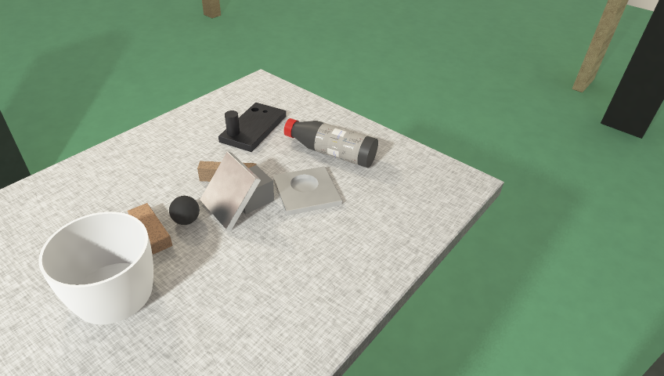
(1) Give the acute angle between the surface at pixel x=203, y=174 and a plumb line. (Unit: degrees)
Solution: 0°
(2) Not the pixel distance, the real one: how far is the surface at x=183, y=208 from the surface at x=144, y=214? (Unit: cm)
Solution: 5.6 cm
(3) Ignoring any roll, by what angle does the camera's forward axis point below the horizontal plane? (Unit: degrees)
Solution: 41°
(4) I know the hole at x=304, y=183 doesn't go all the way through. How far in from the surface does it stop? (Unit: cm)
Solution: 0.8 cm
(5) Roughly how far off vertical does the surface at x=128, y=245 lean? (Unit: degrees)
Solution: 9°
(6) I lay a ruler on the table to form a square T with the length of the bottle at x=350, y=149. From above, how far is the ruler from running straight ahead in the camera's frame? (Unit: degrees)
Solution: 26°
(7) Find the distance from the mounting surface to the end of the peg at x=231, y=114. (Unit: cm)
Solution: 3.5 cm
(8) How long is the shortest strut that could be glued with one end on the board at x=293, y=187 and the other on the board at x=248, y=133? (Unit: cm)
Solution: 7.8 cm
